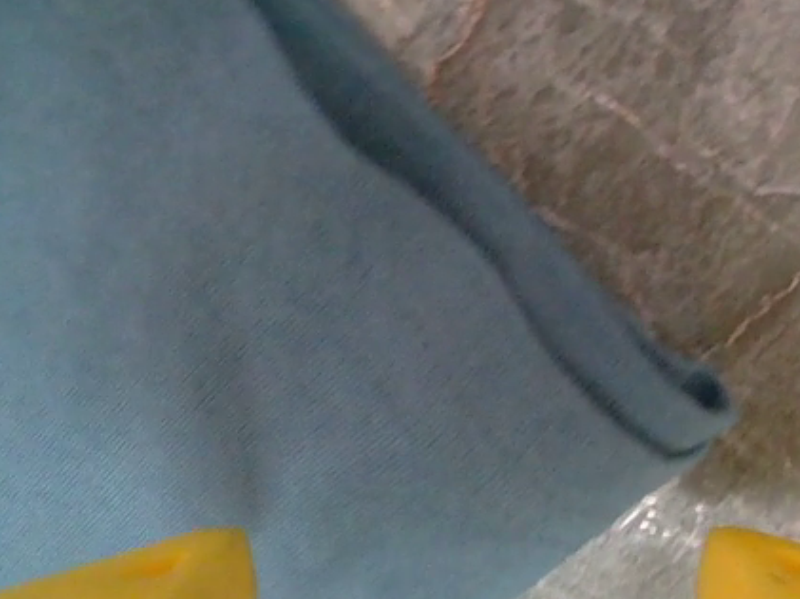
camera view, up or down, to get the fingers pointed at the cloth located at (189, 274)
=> Up.
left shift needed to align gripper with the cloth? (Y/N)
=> Y.
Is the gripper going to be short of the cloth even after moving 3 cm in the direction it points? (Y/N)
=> N.
